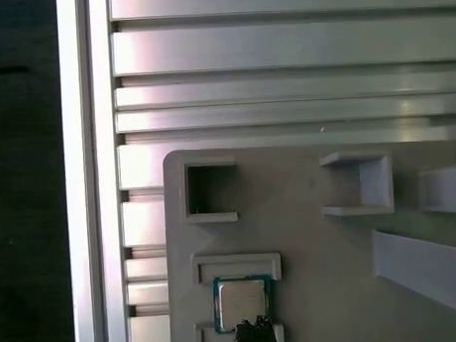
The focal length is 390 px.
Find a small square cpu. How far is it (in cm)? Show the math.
Position in the image: (242, 297)
Opposite edges: (214, 305), (271, 303)
Span in pixels = √((271 − 214)² + (305 − 303)²) = 57 px
Physical span ≈ 3.7 cm
Depth = focal length × physical span ÷ span in pixels = 390 × 3.7 ÷ 57 = 25.3 cm
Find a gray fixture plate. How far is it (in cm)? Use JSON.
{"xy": [341, 314], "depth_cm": 26.9}
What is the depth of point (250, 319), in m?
0.251
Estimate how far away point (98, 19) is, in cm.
27.5
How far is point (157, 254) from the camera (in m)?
0.274
